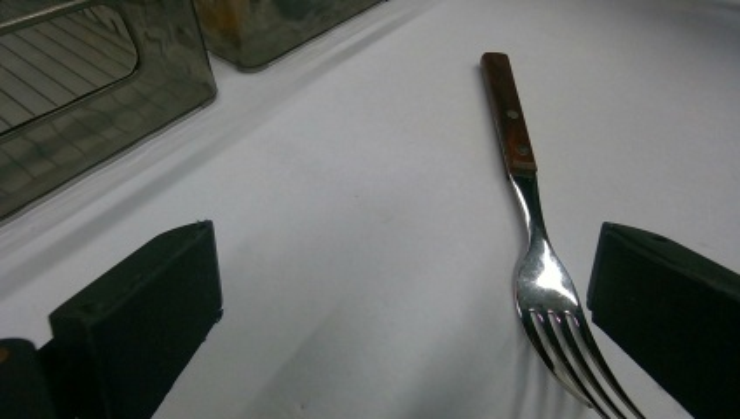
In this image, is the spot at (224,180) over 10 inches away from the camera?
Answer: no
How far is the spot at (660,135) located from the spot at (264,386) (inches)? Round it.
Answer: 9
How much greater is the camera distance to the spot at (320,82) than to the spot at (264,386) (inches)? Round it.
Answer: 4
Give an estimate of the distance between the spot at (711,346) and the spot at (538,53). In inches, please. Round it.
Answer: 9
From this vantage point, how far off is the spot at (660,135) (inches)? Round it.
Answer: 8
